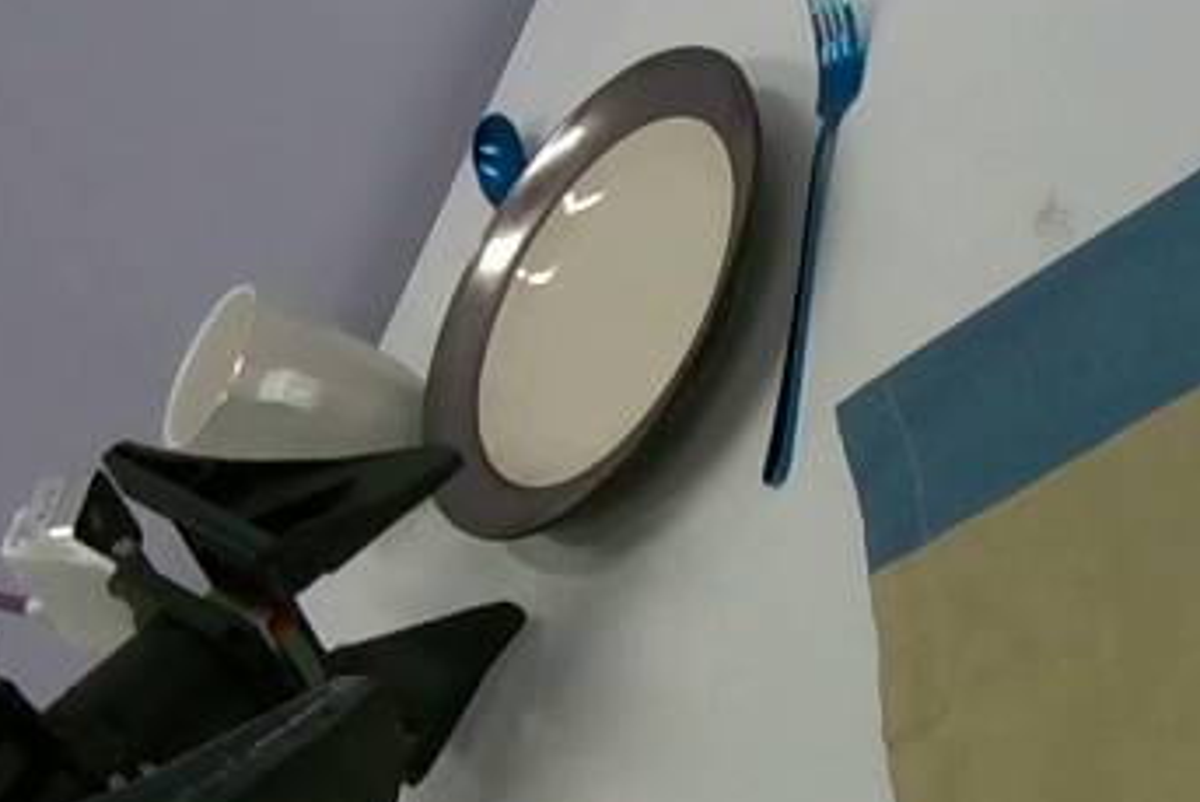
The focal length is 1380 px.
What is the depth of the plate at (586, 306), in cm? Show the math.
True size: about 22.6 cm
Opposite edges: (473, 533), (712, 54)
Size in the image = sqrt((712 - 473)^2 + (533 - 54)^2) = 535 px
Distance = focal length * true size / size in the image = 1380 * 22.6 / 535 = 58.3 cm
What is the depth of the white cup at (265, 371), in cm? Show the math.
True size: about 10.7 cm
Opposite edges: (180, 371), (411, 371)
Size in the image = 411 - 180 = 231 px
Distance = focal length * true size / size in the image = 1380 * 10.7 / 231 = 63.9 cm
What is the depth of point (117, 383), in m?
0.752
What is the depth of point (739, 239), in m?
0.516
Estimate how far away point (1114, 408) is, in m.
0.376
